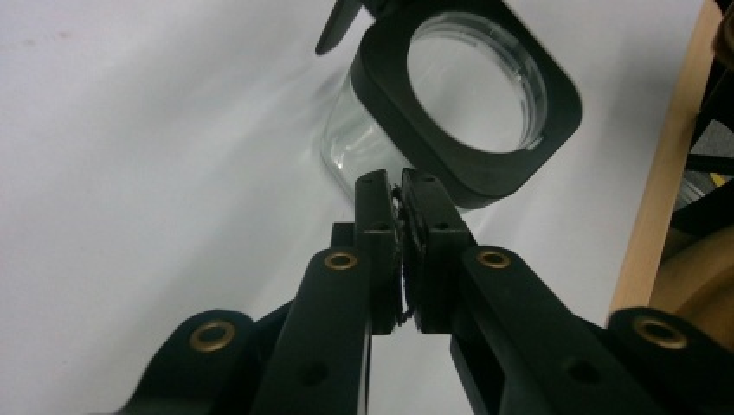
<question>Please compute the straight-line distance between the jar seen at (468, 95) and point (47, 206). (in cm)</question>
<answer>22.5</answer>
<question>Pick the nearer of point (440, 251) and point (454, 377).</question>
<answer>point (440, 251)</answer>
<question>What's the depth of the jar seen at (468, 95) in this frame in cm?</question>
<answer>23.8</answer>
